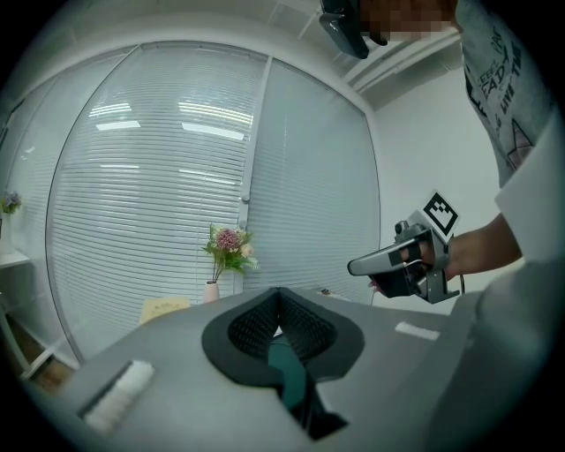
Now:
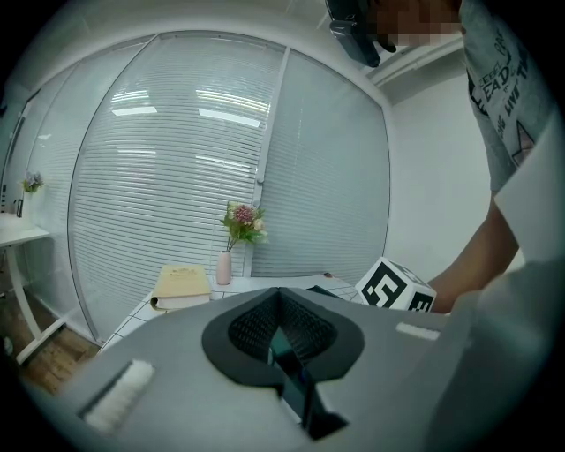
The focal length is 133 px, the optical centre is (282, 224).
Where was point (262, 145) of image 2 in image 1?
[246, 159]
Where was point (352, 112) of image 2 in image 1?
[338, 122]
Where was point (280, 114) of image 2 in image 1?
[265, 126]
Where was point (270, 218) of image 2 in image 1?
[258, 237]
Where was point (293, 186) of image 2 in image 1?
[281, 202]
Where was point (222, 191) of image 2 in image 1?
[206, 210]
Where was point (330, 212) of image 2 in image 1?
[321, 226]
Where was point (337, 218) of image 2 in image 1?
[329, 232]
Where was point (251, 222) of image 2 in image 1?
[237, 249]
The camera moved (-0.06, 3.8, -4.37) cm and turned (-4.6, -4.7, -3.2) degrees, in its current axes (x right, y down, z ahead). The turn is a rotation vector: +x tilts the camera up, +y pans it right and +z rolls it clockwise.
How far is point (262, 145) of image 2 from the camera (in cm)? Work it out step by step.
In image 1: (246, 159)
Lens distortion: too large to triangulate
Depth ≈ 57.2 cm
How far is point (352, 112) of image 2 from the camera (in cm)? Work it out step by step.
In image 1: (338, 122)
Lens distortion: too large to triangulate
Depth ≈ 79.6 cm
